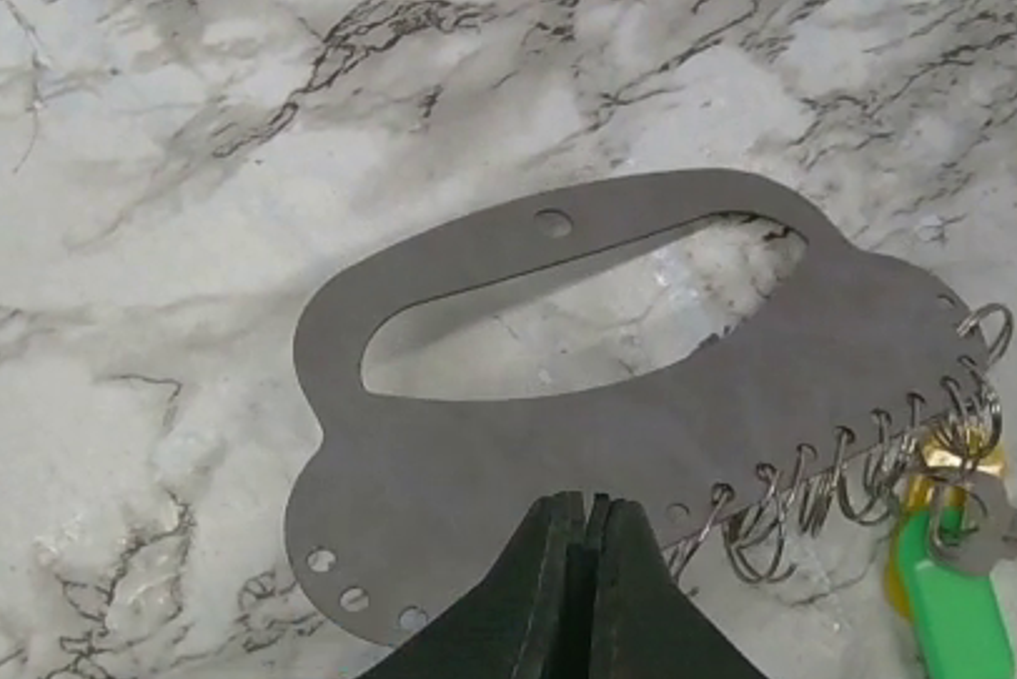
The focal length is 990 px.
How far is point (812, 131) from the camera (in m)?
0.23
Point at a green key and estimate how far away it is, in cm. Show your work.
Pixel: (960, 625)
Edges: (913, 617), (992, 593)
Apparent size = √((992 - 913)² + (617 - 593)²) = 83 px
Physical size ≈ 1.9 cm
Depth = focal length · physical size / apparent size = 990 · 1.9 / 83 = 22.7 cm
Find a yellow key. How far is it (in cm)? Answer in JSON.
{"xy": [938, 459], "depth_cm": 22.3}
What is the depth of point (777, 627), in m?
0.23
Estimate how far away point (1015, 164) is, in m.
0.24
